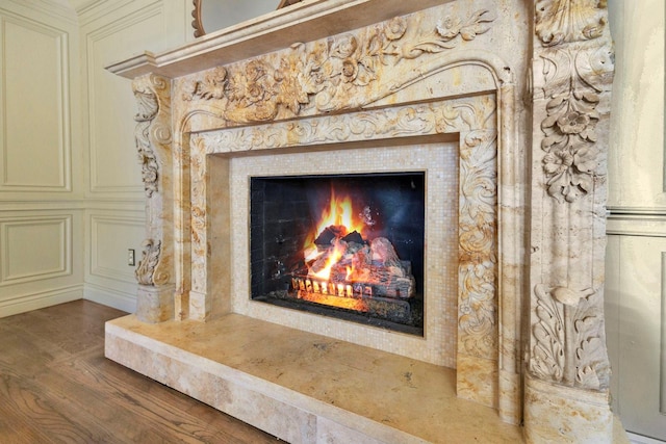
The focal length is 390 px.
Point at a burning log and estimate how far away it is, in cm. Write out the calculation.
Location: (362, 266)
Opposite edges: (321, 253), (414, 283)
Span in pixels = sqrt((414 - 321)^2 + (283 - 253)^2) = 98 px
Real span ≈ 41.0 cm
Depth = focal length * real span / span in pixels = 390 * 41.0 / 98 = 163.2 cm
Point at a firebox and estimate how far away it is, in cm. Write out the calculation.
Location: (341, 246)
Opposite edges: (250, 219), (423, 269)
Span in pixels = sqrt((423 - 250)^2 + (269 - 219)^2) = 180 px
Real span ≈ 77.3 cm
Depth = focal length * real span / span in pixels = 390 * 77.3 / 180 = 167.5 cm
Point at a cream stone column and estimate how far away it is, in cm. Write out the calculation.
Location: (155, 199)
Opposite edges: (151, 74), (157, 321)
Span in pixels = sqrt((157 - 151)^2 + (321 - 74)^2) = 247 px
Real span ≈ 109.3 cm
Depth = focal length * real span / span in pixels = 390 * 109.3 / 247 = 172.6 cm
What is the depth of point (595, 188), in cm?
100.8
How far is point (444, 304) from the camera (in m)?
1.362
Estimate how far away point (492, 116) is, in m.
1.167
